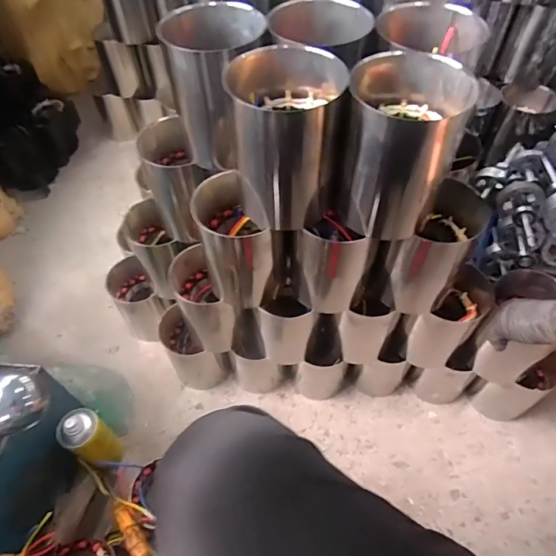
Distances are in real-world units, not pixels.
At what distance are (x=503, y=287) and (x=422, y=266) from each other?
0.231m

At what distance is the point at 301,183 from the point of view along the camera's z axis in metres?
0.505

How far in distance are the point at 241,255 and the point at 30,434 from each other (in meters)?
0.412

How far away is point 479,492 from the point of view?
0.793 metres

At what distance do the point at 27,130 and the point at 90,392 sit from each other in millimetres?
770

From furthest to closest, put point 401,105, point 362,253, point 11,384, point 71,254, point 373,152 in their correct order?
1. point 71,254
2. point 362,253
3. point 401,105
4. point 373,152
5. point 11,384

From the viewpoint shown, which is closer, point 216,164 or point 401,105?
point 401,105

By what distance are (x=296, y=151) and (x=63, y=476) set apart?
65.7cm

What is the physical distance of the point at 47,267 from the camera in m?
1.159

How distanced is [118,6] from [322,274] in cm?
92.0

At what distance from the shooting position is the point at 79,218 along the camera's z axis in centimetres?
124.2

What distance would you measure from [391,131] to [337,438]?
61.6 centimetres

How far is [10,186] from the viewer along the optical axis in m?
1.201

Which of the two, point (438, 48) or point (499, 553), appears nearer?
point (438, 48)

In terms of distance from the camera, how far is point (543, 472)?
32.13 inches

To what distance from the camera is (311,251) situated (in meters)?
0.577

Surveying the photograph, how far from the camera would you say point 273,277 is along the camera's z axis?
25.28 inches

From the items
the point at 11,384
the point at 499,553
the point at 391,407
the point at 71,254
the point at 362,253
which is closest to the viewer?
the point at 11,384

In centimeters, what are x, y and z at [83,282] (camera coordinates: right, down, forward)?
(-51.8, 1.3, 116.1)

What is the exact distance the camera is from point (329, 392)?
89.4 centimetres

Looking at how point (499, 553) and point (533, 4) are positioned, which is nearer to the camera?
point (499, 553)

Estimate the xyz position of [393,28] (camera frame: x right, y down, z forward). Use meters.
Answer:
(0.135, -0.292, 0.512)

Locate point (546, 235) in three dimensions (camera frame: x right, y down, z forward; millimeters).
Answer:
(480, -76, 781)
